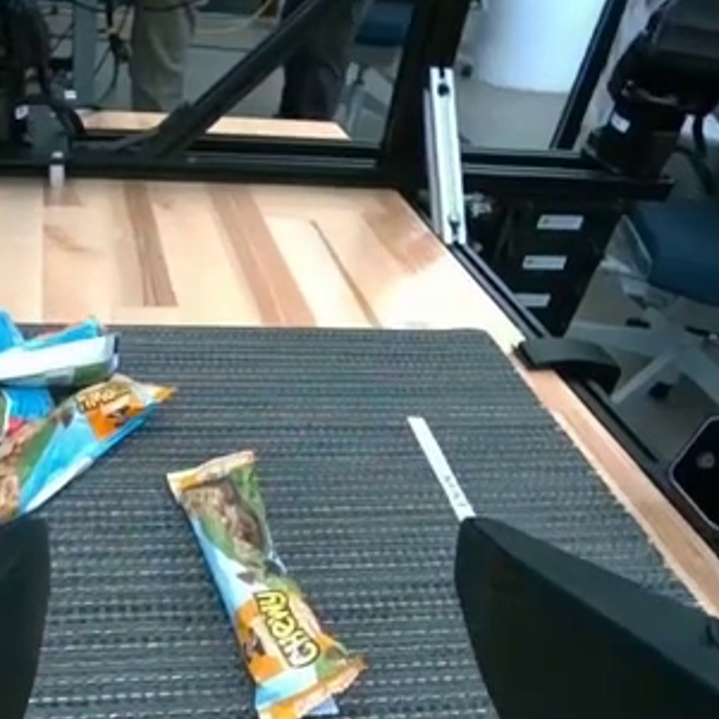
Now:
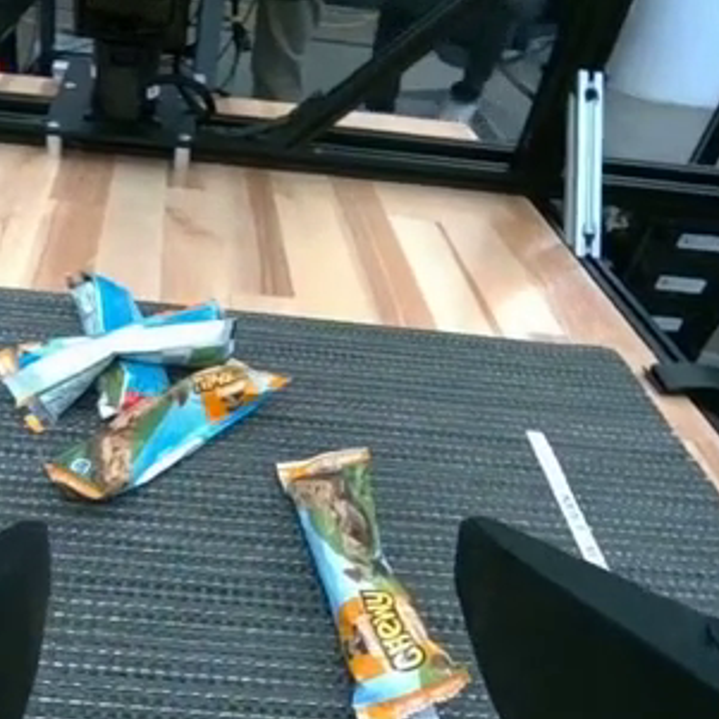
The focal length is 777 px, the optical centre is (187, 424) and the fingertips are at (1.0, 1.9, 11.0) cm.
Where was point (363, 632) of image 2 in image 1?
[259, 633]
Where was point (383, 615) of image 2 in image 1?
[277, 614]
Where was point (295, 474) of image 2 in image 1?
[185, 483]
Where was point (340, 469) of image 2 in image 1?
[228, 474]
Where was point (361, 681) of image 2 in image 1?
[261, 682]
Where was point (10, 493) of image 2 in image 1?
out of view
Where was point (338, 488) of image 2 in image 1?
[226, 493]
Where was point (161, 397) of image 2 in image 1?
[45, 420]
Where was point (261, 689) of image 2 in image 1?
[165, 702]
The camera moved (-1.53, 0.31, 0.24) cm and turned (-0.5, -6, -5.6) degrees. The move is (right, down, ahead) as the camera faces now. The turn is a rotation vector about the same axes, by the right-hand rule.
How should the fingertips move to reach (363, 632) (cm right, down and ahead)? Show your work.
Same point in image 1: (259, 633)
Lens distortion: small
With the camera's turn undone = (259, 633) rotated by (0.5, 6, 5.6) degrees = (321, 639)
Shift in x = 321 - 363 = -42 px
Pixels from centre = 321 - 187 = 134 px
Depth = (focal length × move right - pixels from centre × move ahead) / shift = (777 × (-1.53) - 134 × 0.24) / (-42) = (-1188.81 - 32.16) / (-42) = -1220.97 / (-42) = 29.1 cm
Right of the camera = (x - centre x) × depth / focal length = (363 - 187) × 29.1 / 777 = 6.6 cm
Down from the camera = (y - centre y) × depth / focal length = (632 - 424) × 29.1 / 777 = 7.8 cm
From the fingertips = (right, down, depth) - fingertips = (6.6, 7.8, 29.1) - (1.0, 1.9, 11.0) = (5.6, 5.9, 18.1) cm
Between the fingers? no
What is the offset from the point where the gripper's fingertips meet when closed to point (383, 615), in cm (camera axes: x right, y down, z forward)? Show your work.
Same point in image 1: (277, 614)
Lens distortion: small
With the camera's turn undone = (277, 614) rotated by (0.5, 6, 5.6) degrees = (341, 622)
Shift in x = 341 - 383 = -42 px
Pixels from centre = 341 - 187 = 154 px
Depth = (focal length × move right - pixels from centre × move ahead) / shift = (777 × (-1.53) - 154 × 0.24) / (-42) = (-1188.81 - 36.96) / (-42) = -1225.77 / (-42) = 29.2 cm
Right of the camera = (x - centre x) × depth / focal length = (383 - 187) × 29.2 / 777 = 7.4 cm
Down from the camera = (y - centre y) × depth / focal length = (615 - 424) × 29.2 / 777 = 7.2 cm
From the fingertips = (right, down, depth) - fingertips = (7.4, 7.2, 29.2) - (1.0, 1.9, 11.0) = (6.4, 5.3, 18.2) cm
Between the fingers? no
